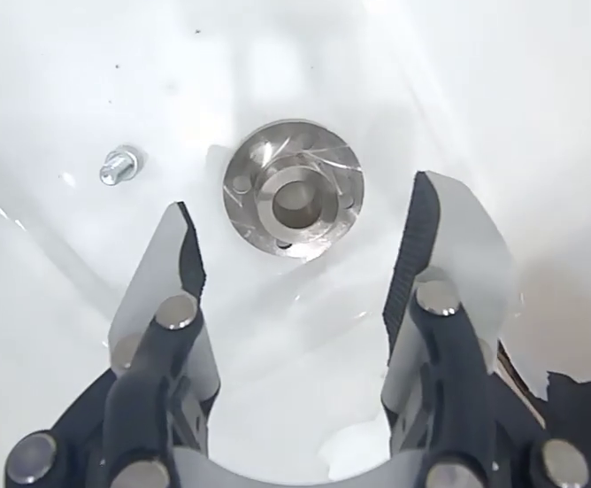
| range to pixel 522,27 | 16.1 cm |
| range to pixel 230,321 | 21.1 cm |
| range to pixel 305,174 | 17.2 cm |
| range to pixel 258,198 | 17.5 cm |
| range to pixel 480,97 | 17.3 cm |
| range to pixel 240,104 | 16.7 cm |
